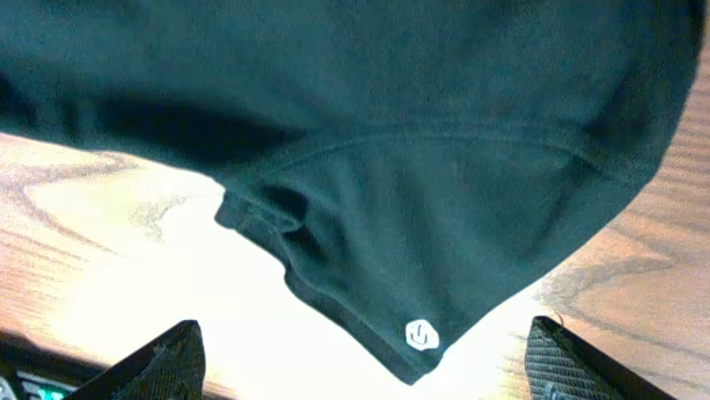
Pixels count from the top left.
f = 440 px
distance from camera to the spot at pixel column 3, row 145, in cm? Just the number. 26.4
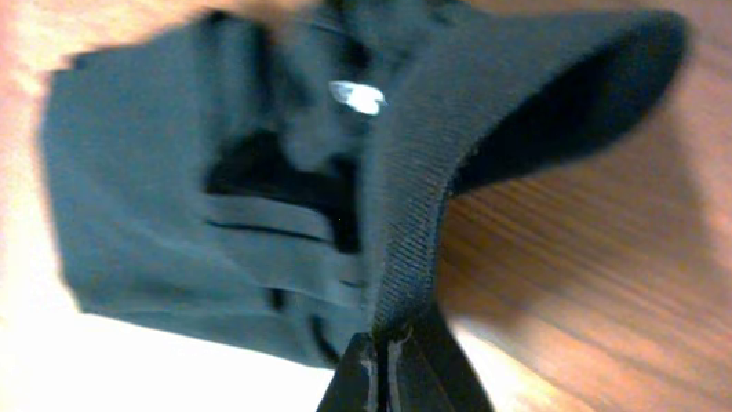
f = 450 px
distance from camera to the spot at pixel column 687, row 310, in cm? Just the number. 21.5
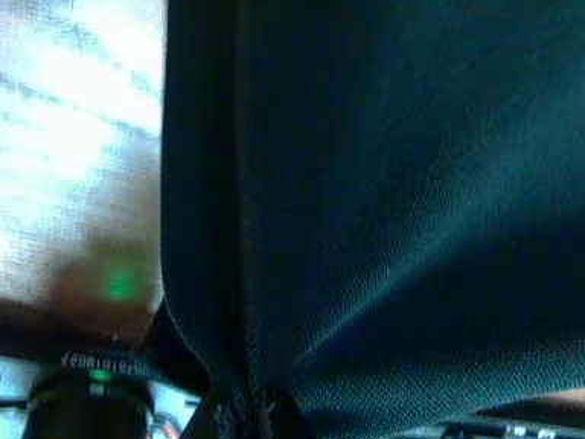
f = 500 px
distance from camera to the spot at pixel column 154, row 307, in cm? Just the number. 26.4
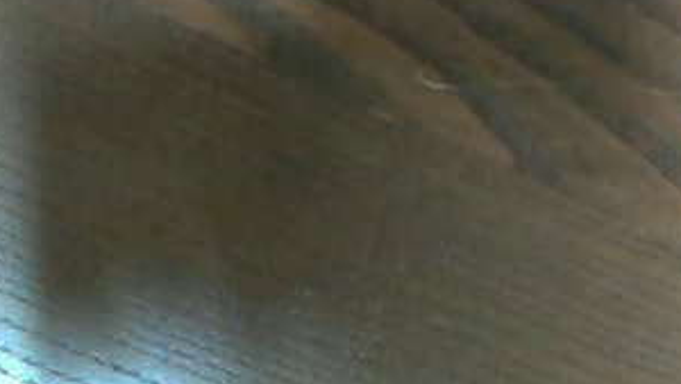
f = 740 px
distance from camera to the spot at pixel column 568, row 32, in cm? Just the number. 16.7
